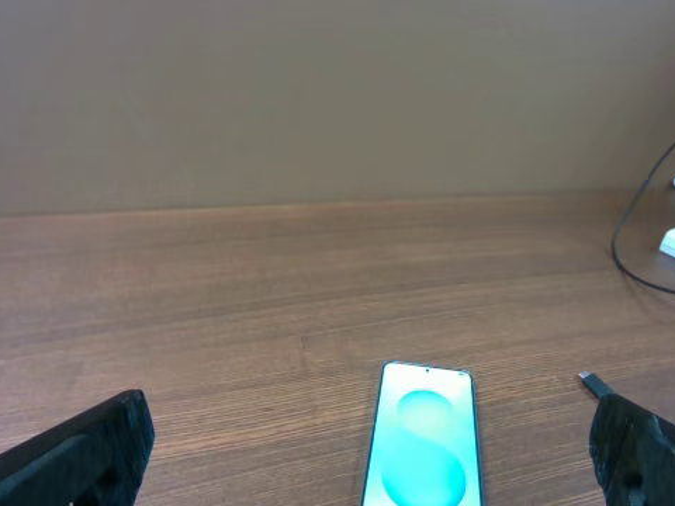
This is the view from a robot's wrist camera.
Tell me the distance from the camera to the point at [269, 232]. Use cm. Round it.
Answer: The range from the camera to the point at [269, 232] is 56 cm.
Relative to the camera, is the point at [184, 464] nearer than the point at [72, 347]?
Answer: yes
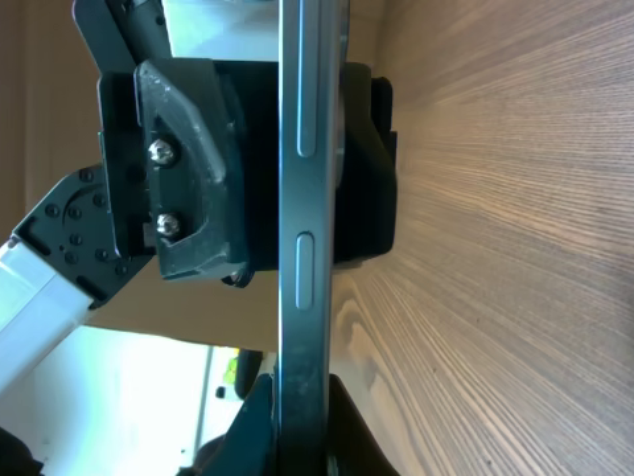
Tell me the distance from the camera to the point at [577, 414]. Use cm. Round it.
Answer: The range from the camera to the point at [577, 414] is 25 cm.
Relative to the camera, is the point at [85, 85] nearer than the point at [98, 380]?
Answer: yes
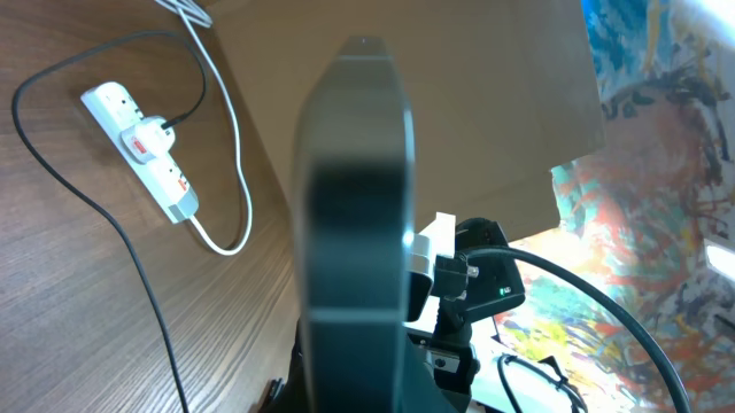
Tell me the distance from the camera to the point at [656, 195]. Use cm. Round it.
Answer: The range from the camera to the point at [656, 195] is 224 cm.
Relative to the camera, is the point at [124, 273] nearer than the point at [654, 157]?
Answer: yes
